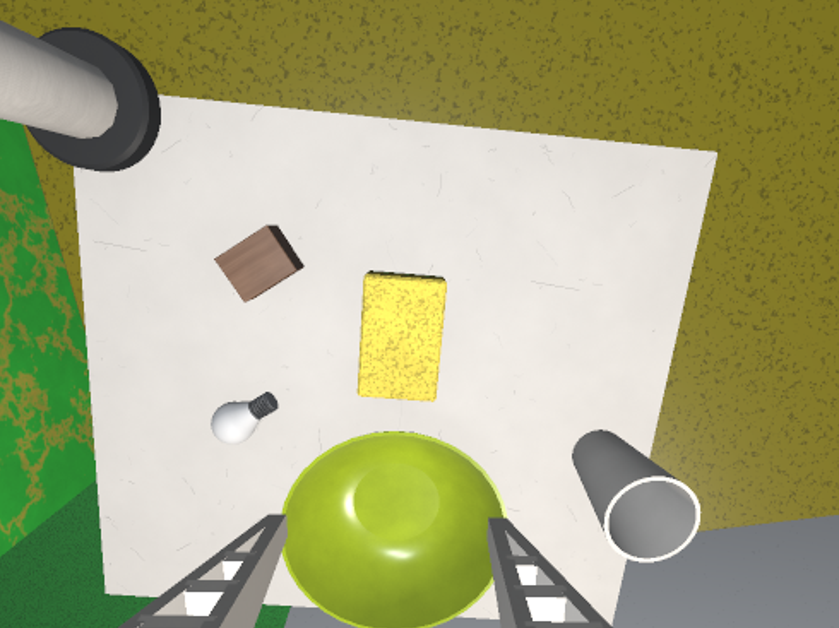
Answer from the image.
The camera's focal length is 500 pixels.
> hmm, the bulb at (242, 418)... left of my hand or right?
Left.
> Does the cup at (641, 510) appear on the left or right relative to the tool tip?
Right.
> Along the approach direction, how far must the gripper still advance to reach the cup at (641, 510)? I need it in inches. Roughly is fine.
Around 9 inches.
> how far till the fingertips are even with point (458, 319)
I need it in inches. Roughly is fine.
Around 11 inches.
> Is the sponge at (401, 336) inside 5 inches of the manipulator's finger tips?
No.
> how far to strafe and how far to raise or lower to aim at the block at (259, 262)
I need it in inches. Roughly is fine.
4 inches to the left, 2 inches up.
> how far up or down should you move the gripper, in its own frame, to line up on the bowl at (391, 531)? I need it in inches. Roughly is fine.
7 inches down.
